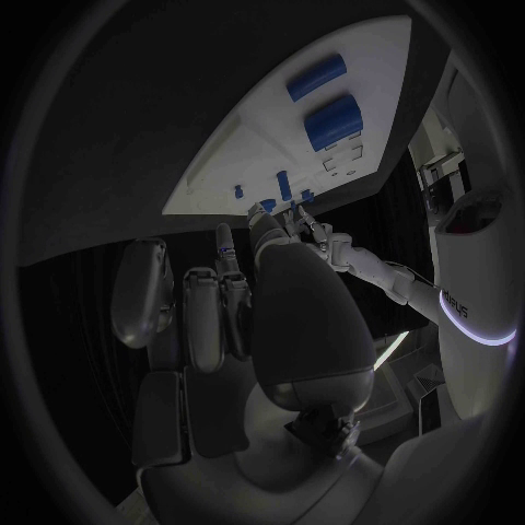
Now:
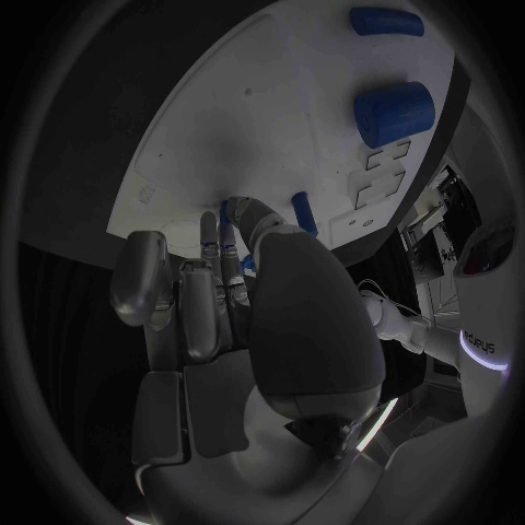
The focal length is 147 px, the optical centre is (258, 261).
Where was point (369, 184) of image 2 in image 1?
[330, 157]
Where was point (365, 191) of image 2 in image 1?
[330, 162]
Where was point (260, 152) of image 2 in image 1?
[252, 165]
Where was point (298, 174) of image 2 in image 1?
[276, 165]
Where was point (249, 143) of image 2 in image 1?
[245, 164]
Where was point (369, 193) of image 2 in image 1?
[333, 161]
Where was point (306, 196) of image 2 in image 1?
[286, 172]
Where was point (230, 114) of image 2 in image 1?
[233, 158]
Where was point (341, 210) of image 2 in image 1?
[321, 168]
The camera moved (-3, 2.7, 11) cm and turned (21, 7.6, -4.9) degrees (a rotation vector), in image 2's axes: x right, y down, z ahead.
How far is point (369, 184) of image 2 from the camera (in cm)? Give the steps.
In image 1: (330, 157)
Lens distortion: too large to triangulate
Estimated depth ≈ 12.5 cm
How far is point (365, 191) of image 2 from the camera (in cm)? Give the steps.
In image 1: (330, 162)
Lens distortion: too large to triangulate
Estimated depth ≈ 13.4 cm
